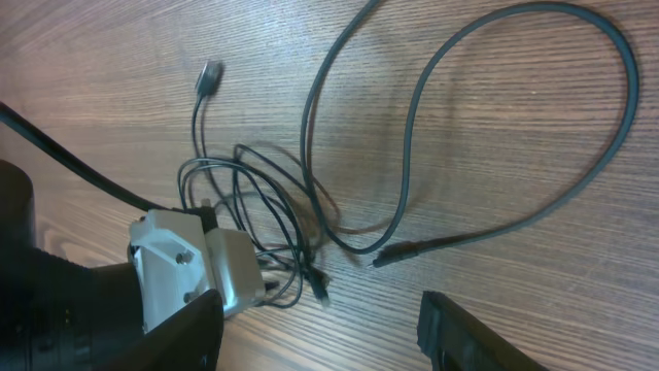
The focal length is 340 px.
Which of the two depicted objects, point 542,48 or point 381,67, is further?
point 381,67

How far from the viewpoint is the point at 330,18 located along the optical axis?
22.2 centimetres

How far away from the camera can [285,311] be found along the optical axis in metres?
0.342

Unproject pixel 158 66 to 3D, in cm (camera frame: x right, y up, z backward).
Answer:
(-16.5, 11.6, -32.6)

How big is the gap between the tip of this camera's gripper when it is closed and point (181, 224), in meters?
0.109

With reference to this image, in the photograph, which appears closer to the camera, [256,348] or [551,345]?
[551,345]

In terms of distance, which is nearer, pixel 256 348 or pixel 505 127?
pixel 505 127

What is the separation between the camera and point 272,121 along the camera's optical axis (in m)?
0.274

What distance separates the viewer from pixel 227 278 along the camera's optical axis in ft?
0.531

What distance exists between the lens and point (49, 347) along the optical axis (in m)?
0.162

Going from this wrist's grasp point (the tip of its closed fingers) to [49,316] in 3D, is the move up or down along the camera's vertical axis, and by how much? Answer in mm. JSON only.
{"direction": "down", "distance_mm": 30}

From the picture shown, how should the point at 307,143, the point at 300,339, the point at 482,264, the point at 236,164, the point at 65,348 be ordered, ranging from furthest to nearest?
the point at 300,339
the point at 236,164
the point at 307,143
the point at 482,264
the point at 65,348

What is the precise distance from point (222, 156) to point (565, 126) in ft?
0.875

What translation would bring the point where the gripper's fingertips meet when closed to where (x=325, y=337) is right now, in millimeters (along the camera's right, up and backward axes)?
(0, -113, -228)

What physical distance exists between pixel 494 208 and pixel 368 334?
160 millimetres

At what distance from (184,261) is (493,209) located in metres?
0.181

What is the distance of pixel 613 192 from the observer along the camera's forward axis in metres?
0.173

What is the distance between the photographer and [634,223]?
17.3 centimetres

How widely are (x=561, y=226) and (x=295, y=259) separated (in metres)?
0.206

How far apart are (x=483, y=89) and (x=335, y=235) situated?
6.08 inches

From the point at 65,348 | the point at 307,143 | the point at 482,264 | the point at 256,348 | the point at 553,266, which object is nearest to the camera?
the point at 65,348

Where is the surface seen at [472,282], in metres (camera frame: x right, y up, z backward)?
(0.101, -0.068, -0.229)

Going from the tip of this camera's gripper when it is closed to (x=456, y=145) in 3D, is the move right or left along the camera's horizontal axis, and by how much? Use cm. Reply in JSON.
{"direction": "right", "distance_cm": 8.1}

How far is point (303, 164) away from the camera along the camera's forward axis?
0.887 ft

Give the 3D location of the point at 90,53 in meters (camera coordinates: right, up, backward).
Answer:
(-0.270, 0.151, -0.378)

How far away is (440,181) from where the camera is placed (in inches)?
8.61

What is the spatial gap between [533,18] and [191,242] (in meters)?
0.206
